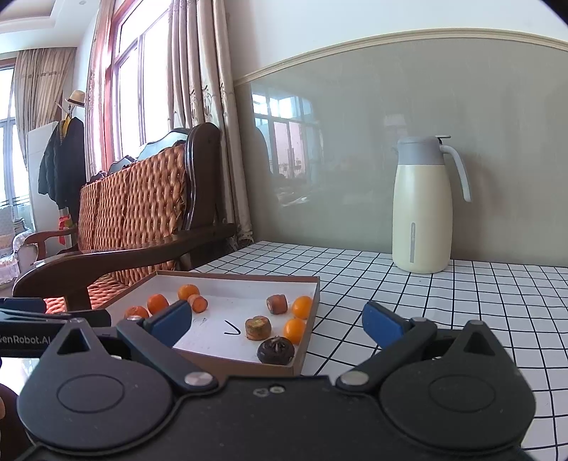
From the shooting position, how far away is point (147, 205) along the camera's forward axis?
2.942 feet

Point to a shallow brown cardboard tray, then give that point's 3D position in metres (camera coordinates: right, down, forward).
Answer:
[309, 319], at (0.038, 0.097, 0.313)

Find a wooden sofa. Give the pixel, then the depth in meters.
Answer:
(135, 227), 0.955 meters

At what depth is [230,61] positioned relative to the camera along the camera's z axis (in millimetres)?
789

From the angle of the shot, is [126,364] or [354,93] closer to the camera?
[126,364]

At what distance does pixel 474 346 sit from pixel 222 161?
2.824ft

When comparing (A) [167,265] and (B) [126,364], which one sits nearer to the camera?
(B) [126,364]

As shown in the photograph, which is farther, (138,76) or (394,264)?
(138,76)

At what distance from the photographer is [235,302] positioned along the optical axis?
1.485 ft

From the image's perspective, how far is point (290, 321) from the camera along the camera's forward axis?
0.333 metres

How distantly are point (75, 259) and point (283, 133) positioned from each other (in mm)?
652

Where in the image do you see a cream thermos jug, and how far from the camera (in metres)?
[422,209], 0.451 metres

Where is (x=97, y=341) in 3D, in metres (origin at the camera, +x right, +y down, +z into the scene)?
(-0.056, 0.031, 0.064)

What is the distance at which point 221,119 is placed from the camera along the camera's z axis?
2.648 feet

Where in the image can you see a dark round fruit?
(276, 350)

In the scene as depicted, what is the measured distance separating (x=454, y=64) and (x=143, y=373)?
739 millimetres

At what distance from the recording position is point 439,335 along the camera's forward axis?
0.076 m

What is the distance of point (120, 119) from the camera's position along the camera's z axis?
1.621 m

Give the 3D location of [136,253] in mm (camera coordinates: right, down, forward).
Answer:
(-336, 30, 570)

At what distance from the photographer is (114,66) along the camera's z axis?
155.7 centimetres

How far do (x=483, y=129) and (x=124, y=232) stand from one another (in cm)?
131.4
